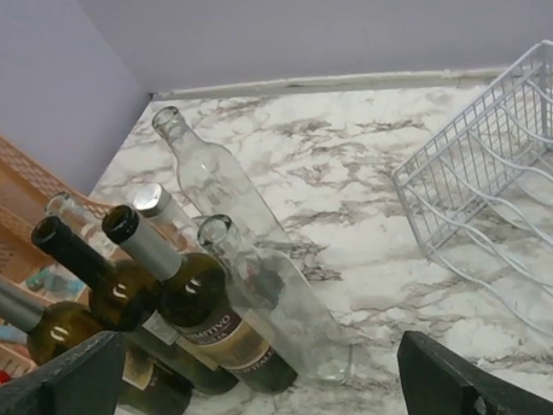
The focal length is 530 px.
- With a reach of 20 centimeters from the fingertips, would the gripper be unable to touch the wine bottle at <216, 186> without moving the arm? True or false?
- true
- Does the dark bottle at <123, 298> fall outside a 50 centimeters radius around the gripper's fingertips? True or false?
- false
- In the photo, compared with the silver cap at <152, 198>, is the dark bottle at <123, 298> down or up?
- down
